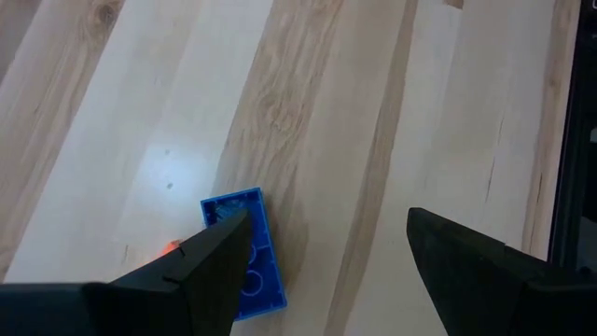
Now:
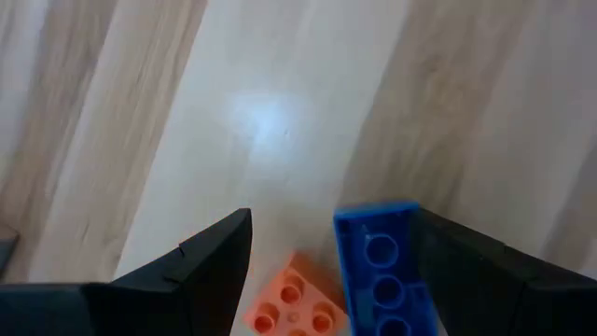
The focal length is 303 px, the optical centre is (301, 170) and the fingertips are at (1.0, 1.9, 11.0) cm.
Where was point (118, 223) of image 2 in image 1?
[10, 234]
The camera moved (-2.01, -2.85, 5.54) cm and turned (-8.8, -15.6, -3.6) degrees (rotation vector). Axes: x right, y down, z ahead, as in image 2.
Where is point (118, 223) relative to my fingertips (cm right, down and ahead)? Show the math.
In image 1: (10, 234)
Lens distortion: small
With the camera's turn undone = (10, 234) rotated by (8.8, 15.6, 3.6) degrees = (140, 167)
Disparity in y = 167 - 223 = -56 px
Pixels from centre = 167 - 170 = -3 px
Depth = (focal length * move down - pixels from centre * move ahead) / disparity = (303 * (-2.85) - (-3) * 5.54) / (-56) = (-863.55 - (-16.62)) / (-56) = -846.93 / (-56) = 15.1 cm
Right of the camera = (x - centre x) * depth / focal length = (118 - 301) * 15.1 / 303 = -9.1 cm
Down from the camera = (y - centre y) * depth / focal length = (223 - 170) * 15.1 / 303 = 2.6 cm
Offset = (right, down, depth) - fingertips = (-9.1, 2.6, 15.1) - (1.0, 1.9, 11.0) = (-10.1, 0.7, 4.1) cm
Would the fingertips close on that exact spot? no
